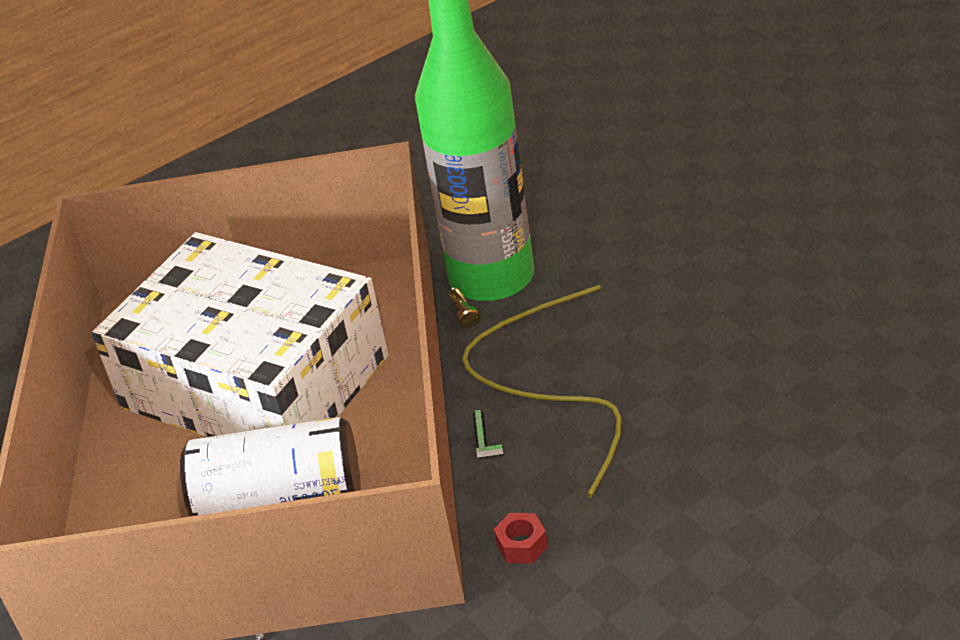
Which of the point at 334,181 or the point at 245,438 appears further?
the point at 334,181

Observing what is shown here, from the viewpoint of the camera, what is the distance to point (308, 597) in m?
1.02

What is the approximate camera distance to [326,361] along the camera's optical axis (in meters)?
1.15

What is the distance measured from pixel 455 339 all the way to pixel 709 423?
0.23 m

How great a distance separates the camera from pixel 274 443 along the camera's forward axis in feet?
3.54

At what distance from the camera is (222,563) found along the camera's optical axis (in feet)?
3.24

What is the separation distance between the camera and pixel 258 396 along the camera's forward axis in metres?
1.11

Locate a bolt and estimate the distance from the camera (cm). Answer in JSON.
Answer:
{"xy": [465, 311], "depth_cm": 124.4}

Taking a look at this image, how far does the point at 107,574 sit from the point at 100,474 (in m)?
0.20

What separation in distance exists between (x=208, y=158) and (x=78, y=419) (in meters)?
0.39

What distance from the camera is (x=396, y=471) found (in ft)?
3.73

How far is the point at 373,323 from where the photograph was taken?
1.20 meters

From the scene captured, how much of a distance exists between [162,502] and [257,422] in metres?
0.10

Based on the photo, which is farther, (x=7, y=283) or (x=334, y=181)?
(x=7, y=283)

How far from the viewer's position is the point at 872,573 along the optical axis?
3.317 feet

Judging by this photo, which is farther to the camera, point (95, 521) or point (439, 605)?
point (95, 521)

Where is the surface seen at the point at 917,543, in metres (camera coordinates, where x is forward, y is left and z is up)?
(1.025, -0.299, -0.153)

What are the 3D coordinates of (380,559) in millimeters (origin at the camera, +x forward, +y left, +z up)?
(1000, 66, -160)

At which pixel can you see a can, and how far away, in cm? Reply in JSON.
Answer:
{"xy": [269, 466], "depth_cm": 107.2}
